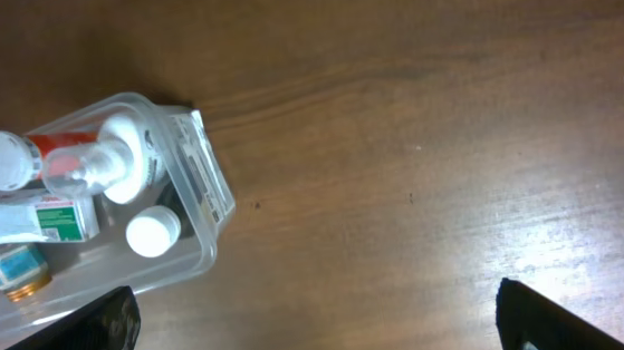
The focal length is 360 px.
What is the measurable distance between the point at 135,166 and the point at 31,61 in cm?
20.4

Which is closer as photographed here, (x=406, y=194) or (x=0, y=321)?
(x=406, y=194)

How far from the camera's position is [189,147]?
0.274 m

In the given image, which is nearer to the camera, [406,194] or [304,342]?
[406,194]

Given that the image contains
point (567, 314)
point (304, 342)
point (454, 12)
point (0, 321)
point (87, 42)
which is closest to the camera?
point (567, 314)

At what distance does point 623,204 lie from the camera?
0.314 metres

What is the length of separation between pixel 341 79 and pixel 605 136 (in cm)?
22.3

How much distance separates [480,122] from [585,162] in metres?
0.094

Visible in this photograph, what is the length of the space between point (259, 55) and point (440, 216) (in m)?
0.215

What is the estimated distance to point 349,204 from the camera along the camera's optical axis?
1.099 feet

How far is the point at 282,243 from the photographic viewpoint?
13.77 inches

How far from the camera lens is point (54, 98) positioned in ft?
1.104

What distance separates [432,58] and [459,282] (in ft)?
0.676

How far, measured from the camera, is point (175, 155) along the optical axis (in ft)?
0.787

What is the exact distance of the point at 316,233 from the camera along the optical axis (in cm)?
34.5

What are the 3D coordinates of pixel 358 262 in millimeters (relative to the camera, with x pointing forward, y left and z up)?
(348, -45, -84)

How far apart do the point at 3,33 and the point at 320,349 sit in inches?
17.05

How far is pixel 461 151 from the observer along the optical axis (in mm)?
315

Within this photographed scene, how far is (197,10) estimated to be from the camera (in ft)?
1.007

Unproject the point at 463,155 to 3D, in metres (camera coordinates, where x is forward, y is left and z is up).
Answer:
(0.316, -0.131, 0.017)

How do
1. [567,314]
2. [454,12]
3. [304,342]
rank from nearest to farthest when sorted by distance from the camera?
[567,314] < [454,12] < [304,342]

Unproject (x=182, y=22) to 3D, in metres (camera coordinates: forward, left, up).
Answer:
(0.310, 0.113, 0.133)
